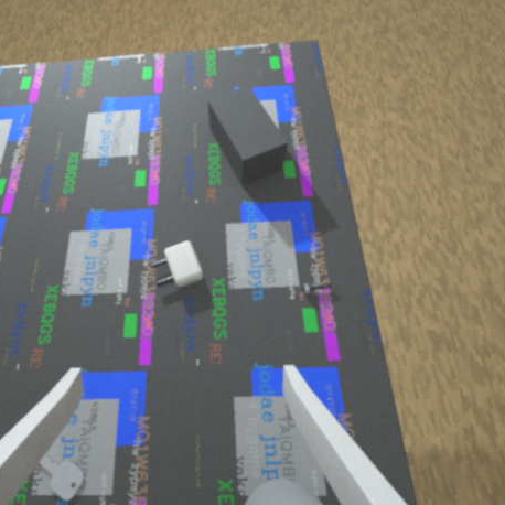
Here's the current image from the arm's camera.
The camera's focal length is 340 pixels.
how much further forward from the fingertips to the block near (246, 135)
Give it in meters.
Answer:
That'd be 0.225 m.
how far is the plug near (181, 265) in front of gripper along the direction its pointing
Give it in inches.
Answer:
6.9 in more.
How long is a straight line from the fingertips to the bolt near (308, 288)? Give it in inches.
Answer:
7.5 in, roughly.
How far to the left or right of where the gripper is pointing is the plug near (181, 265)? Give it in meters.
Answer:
Looks like 0.012 m to the left.
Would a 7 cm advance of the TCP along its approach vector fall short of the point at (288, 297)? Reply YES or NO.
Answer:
YES
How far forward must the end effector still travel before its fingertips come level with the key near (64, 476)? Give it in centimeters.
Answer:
Around 9.0 cm to go.
